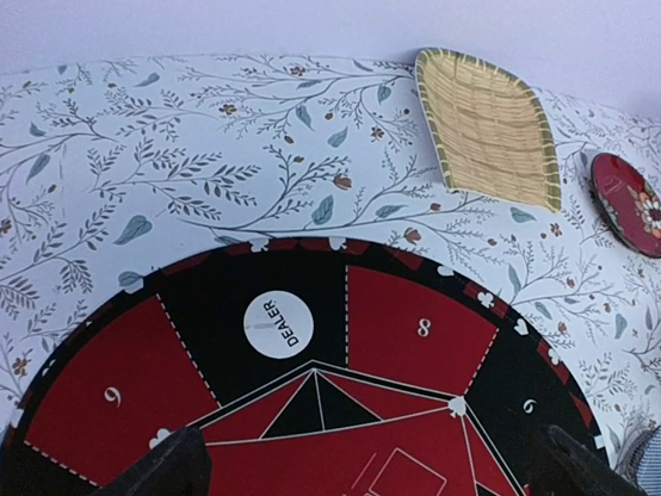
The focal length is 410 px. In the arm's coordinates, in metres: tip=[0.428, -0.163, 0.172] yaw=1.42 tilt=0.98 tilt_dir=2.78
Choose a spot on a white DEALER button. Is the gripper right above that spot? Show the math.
White DEALER button: at (278, 324)
Spot straight below the gripper: (290, 452)
Error right in the image ≈ -0.013 m
Error up in the image ≈ 0.083 m
Image right, in the arm's axes = (cos(yaw), sin(yaw)) = (cos(1.42), sin(1.42)) = (0.150, 0.989)
Image up, in the arm's axes = (-sin(yaw), cos(yaw)) = (-0.989, 0.150)
Move = error right · image right + error up · image up = -0.013 · (0.150, 0.989) + 0.083 · (-0.989, 0.150) = (-0.084, 0.000) m
Target = tip + move = (0.428, -0.163) + (-0.084, 0.000) = (0.344, -0.163) m
Length of the move = √((-0.084)² + 0.000²) = 0.084 m
Lined up (within 0.02 m)? 0.084 ≥ 0.02, so no
